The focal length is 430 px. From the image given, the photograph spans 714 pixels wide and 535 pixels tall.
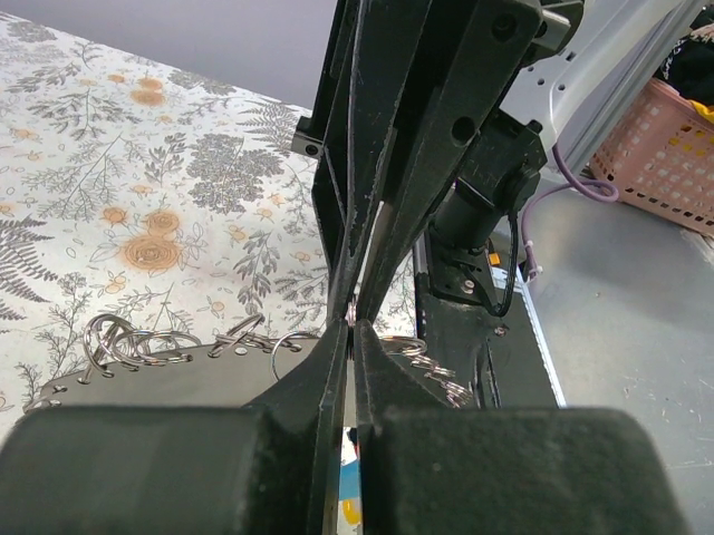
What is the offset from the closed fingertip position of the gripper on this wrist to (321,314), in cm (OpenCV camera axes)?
(-2.8, 1.6, 21.4)

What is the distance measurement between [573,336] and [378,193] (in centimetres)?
37.0

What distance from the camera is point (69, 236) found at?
34.2cm

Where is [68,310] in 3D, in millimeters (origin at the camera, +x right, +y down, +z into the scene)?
(-201, 26, 296)

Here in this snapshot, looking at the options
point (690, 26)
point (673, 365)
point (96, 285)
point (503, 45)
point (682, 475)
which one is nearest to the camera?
point (503, 45)

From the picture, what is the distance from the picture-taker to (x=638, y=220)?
0.70 meters

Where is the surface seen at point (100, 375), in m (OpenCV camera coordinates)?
(-0.156, 0.061, 0.258)

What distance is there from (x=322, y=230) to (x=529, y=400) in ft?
0.86

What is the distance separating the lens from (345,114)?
0.555 feet

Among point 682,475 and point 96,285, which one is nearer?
point 96,285

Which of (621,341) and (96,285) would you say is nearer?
(96,285)

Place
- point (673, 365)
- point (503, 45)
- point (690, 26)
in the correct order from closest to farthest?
point (503, 45), point (673, 365), point (690, 26)

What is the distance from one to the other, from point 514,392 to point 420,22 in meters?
0.31

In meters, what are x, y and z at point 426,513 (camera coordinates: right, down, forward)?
(0.005, 0.016, 0.029)

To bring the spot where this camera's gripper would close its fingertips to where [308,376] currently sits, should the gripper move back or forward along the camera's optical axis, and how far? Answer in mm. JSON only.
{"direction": "back", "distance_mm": 55}

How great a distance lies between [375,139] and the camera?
14.4 centimetres

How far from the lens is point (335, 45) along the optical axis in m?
0.16

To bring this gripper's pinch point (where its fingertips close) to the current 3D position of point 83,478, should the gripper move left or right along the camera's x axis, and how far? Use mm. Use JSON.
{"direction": "left", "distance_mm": 16}

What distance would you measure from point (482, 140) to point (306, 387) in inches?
14.10

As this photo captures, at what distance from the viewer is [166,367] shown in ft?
0.88

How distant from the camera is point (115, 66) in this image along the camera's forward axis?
56.2cm

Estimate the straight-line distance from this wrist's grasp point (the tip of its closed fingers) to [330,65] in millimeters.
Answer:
101

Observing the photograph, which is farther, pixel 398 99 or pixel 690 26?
pixel 690 26

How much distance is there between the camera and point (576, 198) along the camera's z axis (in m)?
0.69

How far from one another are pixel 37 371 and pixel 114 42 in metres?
0.57

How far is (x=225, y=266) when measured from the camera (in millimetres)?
369

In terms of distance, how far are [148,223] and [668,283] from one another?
0.63 metres
